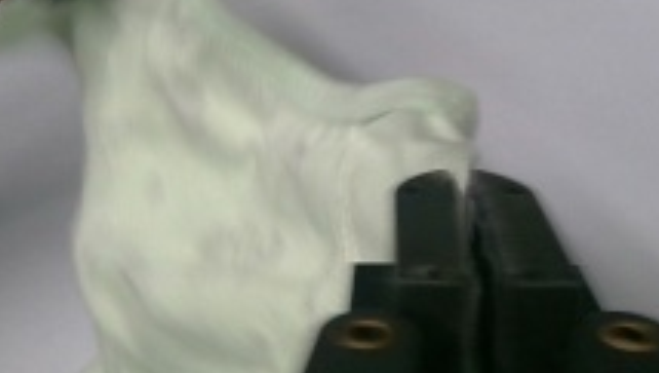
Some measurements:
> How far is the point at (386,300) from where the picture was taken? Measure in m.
roughly 0.08m
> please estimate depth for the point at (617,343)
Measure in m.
roughly 0.07m
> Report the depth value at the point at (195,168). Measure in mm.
roughly 206mm
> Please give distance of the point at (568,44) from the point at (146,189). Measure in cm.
roughly 21cm
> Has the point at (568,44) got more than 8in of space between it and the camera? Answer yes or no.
yes
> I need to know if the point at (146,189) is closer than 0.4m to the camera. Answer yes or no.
yes
